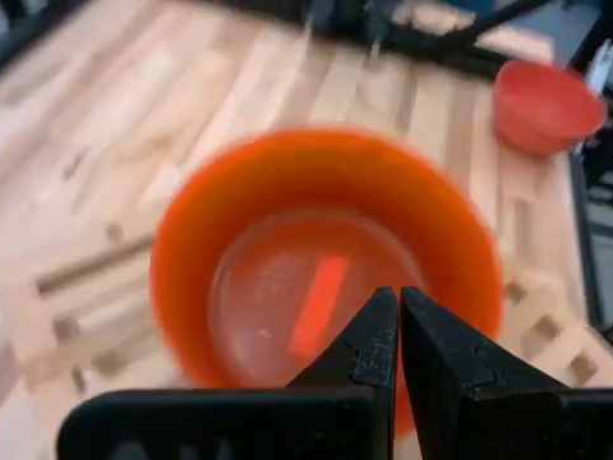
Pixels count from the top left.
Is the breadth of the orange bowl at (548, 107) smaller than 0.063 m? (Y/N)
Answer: N.
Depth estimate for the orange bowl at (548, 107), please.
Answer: About 0.617 m.
